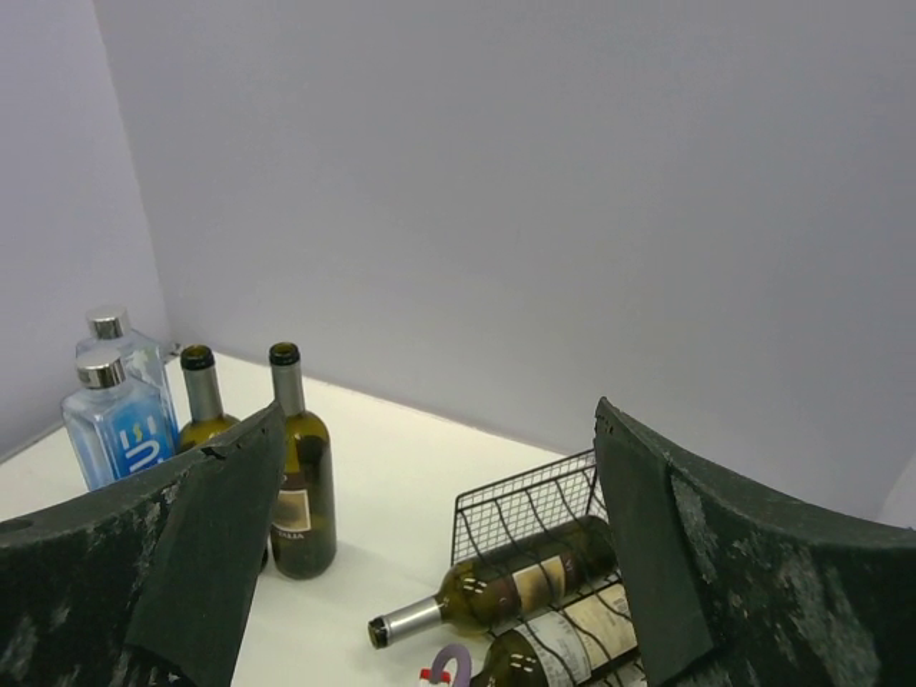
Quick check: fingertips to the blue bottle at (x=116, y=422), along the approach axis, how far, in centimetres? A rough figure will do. The blue bottle at (x=116, y=422) is 17 cm ahead.
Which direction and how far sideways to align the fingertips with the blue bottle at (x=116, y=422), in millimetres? Estimate: 276 mm left.
